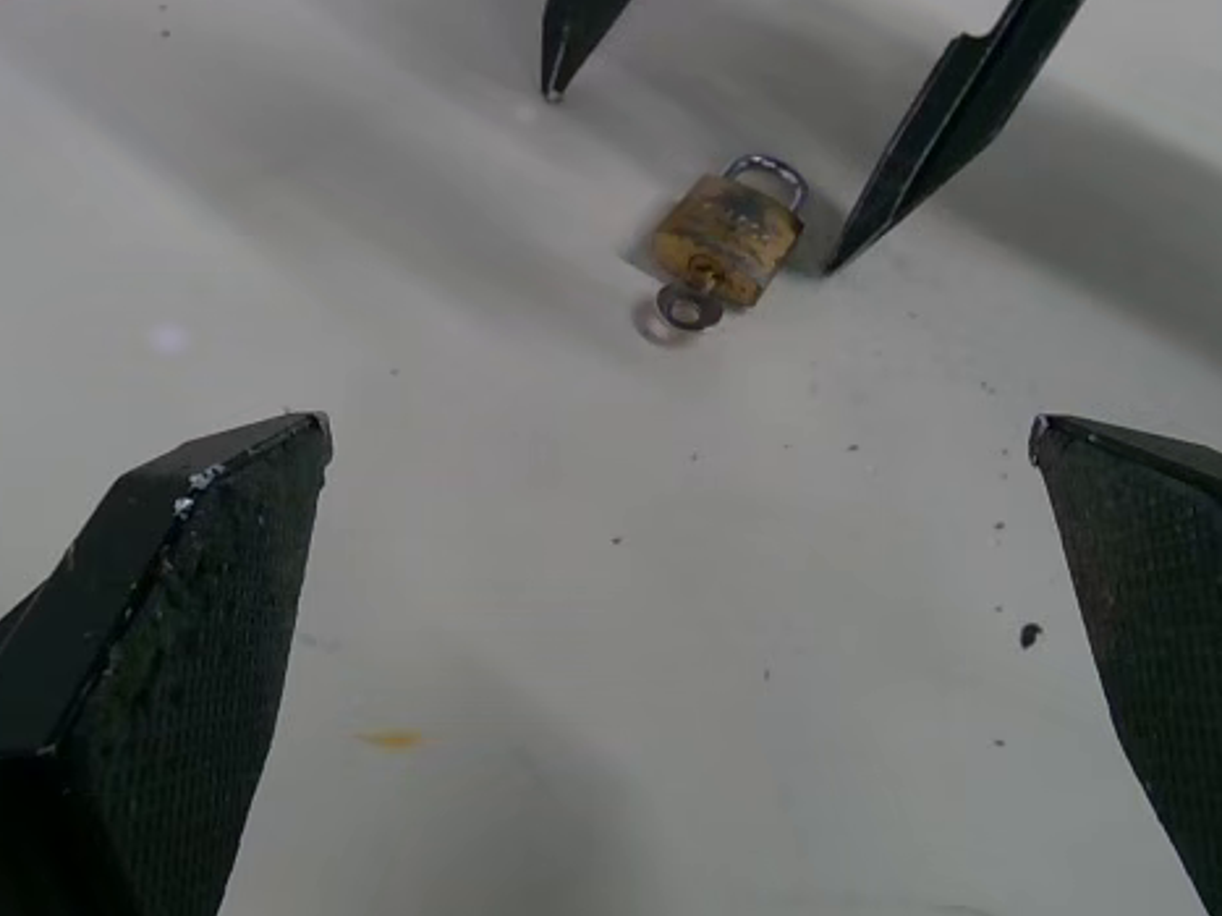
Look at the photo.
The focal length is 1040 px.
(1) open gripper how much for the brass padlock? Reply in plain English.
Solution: To grasp the brass padlock, the gripper must open about 24 mm.
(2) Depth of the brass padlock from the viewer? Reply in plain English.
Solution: Relative to the camera, the brass padlock sits at a depth of 196 mm.
